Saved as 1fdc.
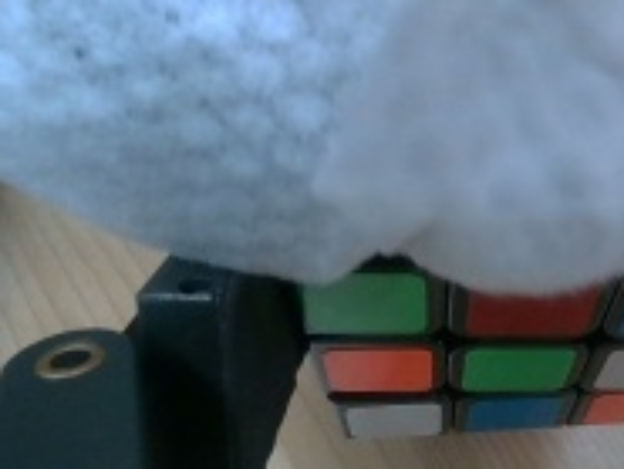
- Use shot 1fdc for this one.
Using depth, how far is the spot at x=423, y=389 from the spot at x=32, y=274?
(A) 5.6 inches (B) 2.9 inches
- (A)
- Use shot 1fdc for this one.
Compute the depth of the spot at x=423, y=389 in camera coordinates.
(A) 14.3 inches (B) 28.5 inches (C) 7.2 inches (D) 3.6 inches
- (D)
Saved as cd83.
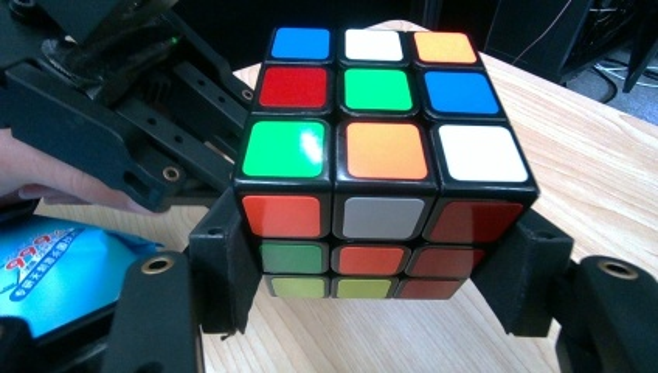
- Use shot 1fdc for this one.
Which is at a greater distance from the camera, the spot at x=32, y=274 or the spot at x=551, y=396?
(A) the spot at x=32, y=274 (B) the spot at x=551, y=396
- (A)
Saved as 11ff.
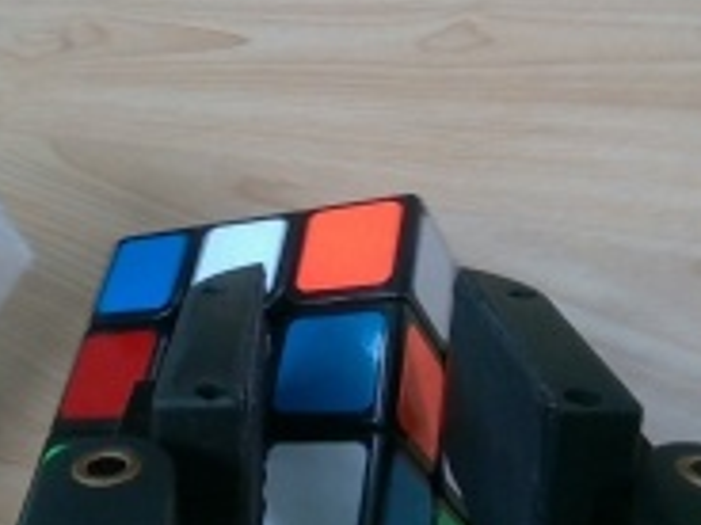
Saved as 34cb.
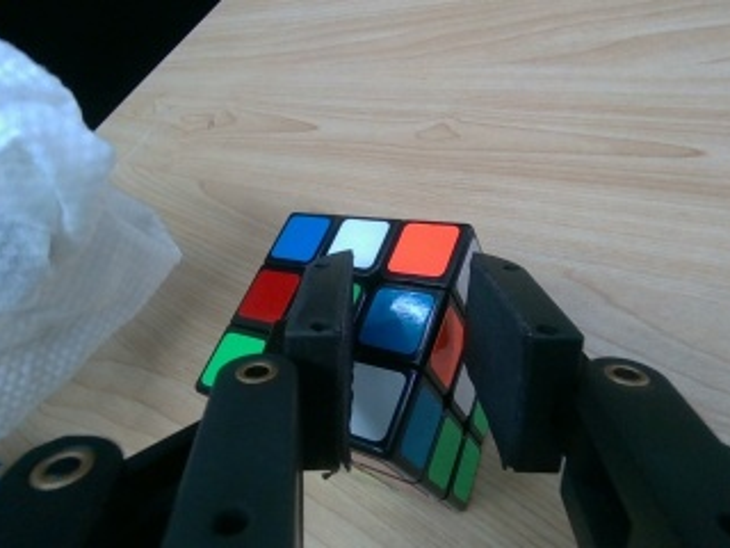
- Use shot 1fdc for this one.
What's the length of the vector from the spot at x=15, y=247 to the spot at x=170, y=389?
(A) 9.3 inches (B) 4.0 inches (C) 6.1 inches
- (C)
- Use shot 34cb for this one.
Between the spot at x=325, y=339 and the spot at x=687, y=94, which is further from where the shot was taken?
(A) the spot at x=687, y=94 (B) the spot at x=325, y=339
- (A)
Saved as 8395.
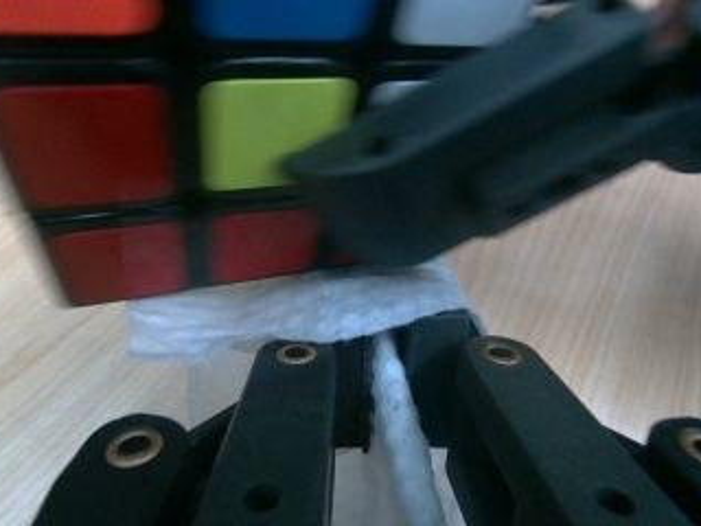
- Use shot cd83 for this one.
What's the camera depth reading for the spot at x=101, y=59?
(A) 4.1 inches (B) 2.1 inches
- (A)
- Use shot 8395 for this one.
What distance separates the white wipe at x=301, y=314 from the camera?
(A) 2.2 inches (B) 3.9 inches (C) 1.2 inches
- (B)
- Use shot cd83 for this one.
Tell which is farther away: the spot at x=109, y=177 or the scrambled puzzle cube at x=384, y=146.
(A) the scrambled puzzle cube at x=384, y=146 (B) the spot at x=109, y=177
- (B)
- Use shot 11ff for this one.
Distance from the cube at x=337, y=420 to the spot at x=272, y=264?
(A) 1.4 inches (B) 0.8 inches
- (A)
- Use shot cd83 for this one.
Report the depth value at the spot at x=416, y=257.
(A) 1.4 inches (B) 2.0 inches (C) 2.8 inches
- (C)
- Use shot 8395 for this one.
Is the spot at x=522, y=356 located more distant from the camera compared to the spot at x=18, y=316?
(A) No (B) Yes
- (A)
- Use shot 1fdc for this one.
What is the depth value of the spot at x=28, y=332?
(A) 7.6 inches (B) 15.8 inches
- (A)
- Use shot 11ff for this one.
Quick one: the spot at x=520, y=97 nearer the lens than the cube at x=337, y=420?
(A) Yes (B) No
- (B)
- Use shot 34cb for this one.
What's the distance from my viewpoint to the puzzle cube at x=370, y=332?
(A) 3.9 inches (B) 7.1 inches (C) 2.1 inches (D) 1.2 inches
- (A)
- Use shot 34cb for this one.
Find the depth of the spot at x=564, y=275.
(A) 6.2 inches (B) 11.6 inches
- (A)
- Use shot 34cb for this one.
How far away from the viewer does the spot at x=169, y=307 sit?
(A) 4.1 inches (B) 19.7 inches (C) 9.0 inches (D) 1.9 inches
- (C)
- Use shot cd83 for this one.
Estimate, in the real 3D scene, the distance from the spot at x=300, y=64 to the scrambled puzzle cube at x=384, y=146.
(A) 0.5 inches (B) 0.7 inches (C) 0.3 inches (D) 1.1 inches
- (D)
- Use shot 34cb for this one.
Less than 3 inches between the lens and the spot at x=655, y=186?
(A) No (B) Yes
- (A)
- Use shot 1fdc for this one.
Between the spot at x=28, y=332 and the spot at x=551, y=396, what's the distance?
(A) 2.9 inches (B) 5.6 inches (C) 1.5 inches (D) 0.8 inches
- (B)
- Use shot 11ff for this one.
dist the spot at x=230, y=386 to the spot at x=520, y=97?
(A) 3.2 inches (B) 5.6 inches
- (B)
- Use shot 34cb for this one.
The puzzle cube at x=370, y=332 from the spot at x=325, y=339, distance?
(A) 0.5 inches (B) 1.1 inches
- (B)
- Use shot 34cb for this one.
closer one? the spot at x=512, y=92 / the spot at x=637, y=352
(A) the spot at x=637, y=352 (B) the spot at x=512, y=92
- (A)
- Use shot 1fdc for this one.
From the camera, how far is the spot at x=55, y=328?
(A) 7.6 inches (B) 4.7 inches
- (A)
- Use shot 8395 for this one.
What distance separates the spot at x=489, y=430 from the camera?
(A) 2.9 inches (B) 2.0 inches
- (A)
